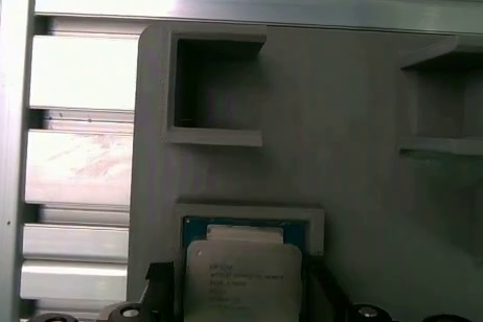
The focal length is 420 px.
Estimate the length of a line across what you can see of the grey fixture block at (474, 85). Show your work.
Physical span ≈ 3.8 cm
Opposite edges: (473, 154), (476, 37)
Span in the image = sqrt((476 - 473)^2 + (154 - 37)^2) = 117 px
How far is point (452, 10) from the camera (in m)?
0.18
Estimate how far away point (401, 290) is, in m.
0.17
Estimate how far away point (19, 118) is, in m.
0.17
